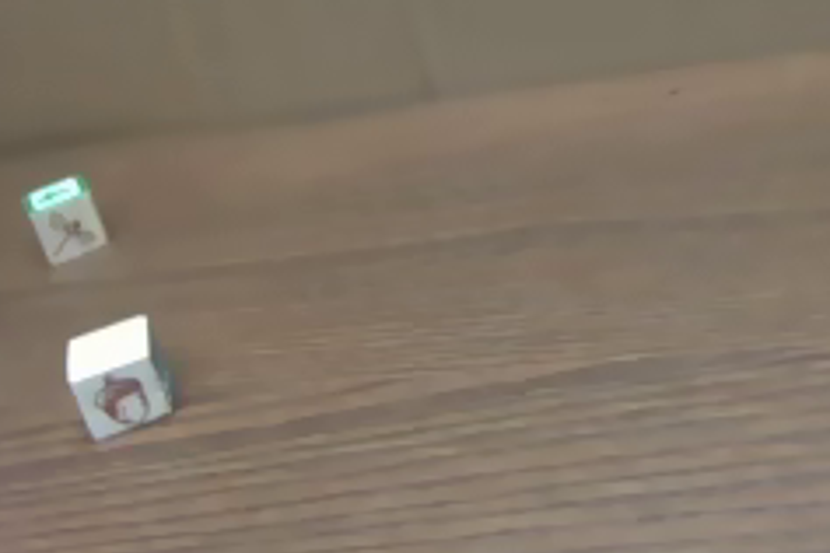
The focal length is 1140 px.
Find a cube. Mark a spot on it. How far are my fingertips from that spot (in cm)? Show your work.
Where the fingertips would meet: at (512, 542), depth ≈ 9.5 cm
Cube: at (117, 369), depth ≈ 41.7 cm
Forward = object depth - fingertip depth = 41.7 - 9.5 = 32.2 cm
Right of the fingertips ≈ -14.6 cm
Down from the fingertips ≈ 5.5 cm
Straight-line distance = sqrt(forward^2 + right^2 + down^2) = sqrt(32.2^2 + (-14.6)^2 + 5.5^2) = 35.8 cm
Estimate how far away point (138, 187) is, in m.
0.626
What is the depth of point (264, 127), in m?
0.668
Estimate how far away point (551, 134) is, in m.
0.582
